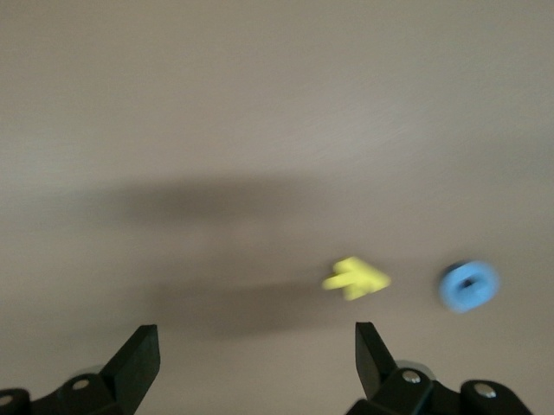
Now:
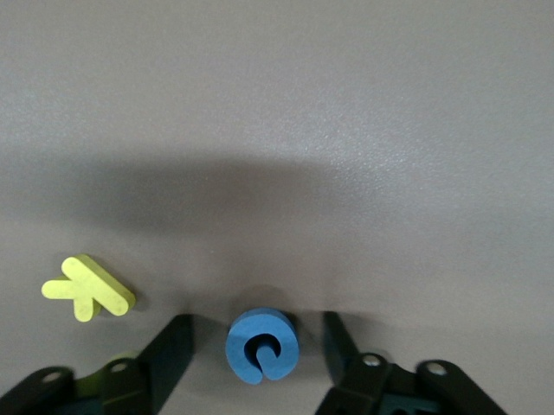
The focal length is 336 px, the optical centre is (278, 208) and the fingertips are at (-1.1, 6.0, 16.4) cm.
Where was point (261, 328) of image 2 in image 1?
[468, 273]
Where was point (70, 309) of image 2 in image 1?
[339, 294]
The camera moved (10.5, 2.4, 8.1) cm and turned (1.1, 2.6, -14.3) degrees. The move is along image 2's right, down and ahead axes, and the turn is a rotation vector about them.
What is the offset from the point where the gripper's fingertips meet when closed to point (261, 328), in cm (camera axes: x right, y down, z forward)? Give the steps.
Same point in image 1: (468, 273)
Lens distortion: small
With the camera's turn undone = (468, 273) rotated by (-1.1, -2.6, 14.3) degrees = (427, 320)
Parallax in x = 427 − 261 = 166 px
Pixels from centre = 427 − 278 = 149 px
Depth = (focal length × move right − pixels from centre × move ahead) ÷ parallax = (336 × 10.5 − 149 × 8.1) ÷ 166 = (3528 − 1206.9) ÷ 166 = 2321.1 ÷ 166 = 14.0 cm
Right of the camera = (x − centre x) × depth ÷ focal length = (261 − 278) × 14.0 ÷ 336 = -0.7 cm
Down from the camera = (y − centre y) × depth ÷ focal length = (328 − 208) × 14.0 ÷ 336 = 5.0 cm
From the fingertips = (right, down, depth) − fingertips = (-0.7, 5.0, 14.0) − (-1.1, 6.0, 16.4) = (0.4, -1.0, -2.4) cm
Would the fingertips close on that exact spot? maybe
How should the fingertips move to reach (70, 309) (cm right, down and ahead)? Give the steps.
Same point in image 1: (339, 294)
Lens distortion: small
With the camera's turn undone = (339, 294) rotated by (-1.1, -2.6, 14.3) degrees = (300, 311)
Parallax in x = 300 − 70 = 230 px
Pixels from centre = 300 − 278 = 22 px
Depth = (focal length × move right − pixels from centre × move ahead) ÷ parallax = (336 × 10.5 − 22 × 8.1) ÷ 230 = (3528 − 178.2) ÷ 230 = 3349.8 ÷ 230 = 14.6 cm
Right of the camera ≈ -9.2 cm
Down from the camera ≈ 4.4 cm
From the fingertips = (right, down, depth) − fingertips = (-9.2, 4.4, 14.6) − (-1.1, 6.0, 16.4) = (-8.1, -1.6, -1.8) cm
Would the fingertips close on that exact spot? no
